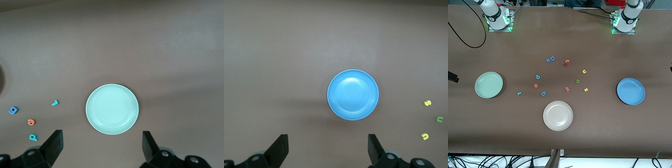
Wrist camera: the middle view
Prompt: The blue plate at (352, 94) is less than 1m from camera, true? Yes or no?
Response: yes

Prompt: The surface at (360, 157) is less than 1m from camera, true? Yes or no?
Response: yes

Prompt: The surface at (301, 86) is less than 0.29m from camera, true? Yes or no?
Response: no

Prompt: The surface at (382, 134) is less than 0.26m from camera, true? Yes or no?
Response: no

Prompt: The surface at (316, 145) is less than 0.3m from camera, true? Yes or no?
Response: no

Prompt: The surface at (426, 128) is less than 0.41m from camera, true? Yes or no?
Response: no

